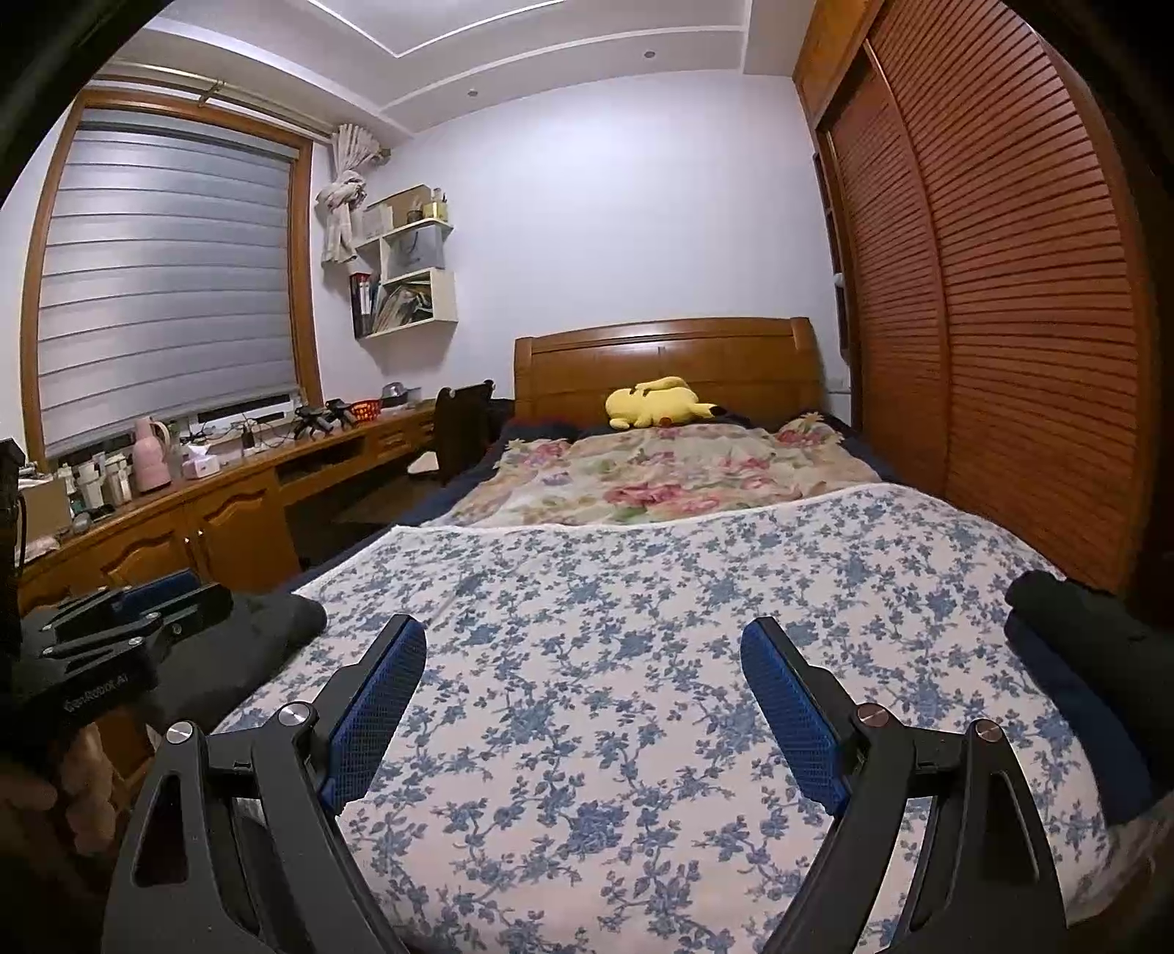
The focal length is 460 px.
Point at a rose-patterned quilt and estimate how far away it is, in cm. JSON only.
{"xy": [646, 475], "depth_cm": 136.6}
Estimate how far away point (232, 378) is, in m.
1.358
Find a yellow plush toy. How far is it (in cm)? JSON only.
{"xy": [662, 402], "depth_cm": 178.2}
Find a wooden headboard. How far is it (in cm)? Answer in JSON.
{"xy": [748, 365], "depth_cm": 183.9}
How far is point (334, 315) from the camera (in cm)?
187.4
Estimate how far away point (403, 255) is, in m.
1.892
